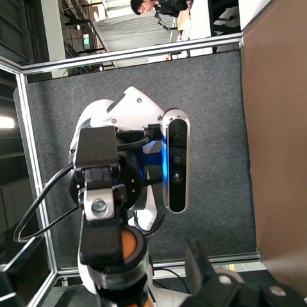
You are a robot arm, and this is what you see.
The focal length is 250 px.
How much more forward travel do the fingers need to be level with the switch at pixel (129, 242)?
About 18 millimeters.
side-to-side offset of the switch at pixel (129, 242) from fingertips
8 millimeters to the right.
